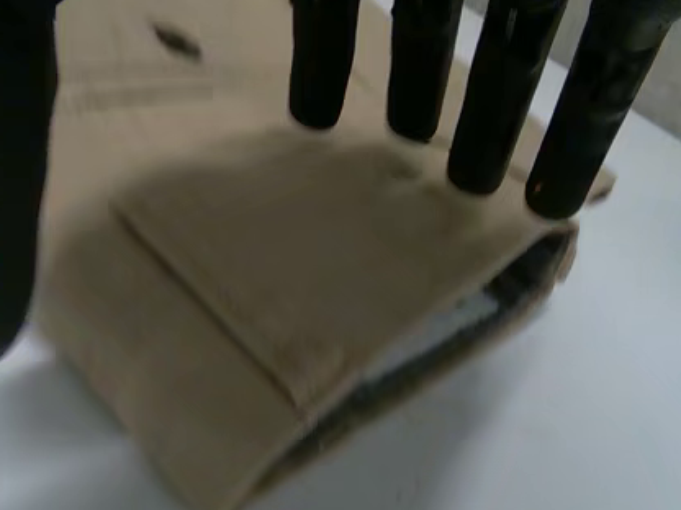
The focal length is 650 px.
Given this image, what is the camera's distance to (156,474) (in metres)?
0.125

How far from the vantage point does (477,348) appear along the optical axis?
0.196 m

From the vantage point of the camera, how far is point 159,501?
0.121 m

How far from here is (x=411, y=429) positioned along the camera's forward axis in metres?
0.162

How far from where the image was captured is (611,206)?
1.177 feet

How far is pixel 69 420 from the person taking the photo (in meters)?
0.126

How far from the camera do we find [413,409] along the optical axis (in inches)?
6.53

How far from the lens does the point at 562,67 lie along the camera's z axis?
602mm

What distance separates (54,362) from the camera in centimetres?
13.6
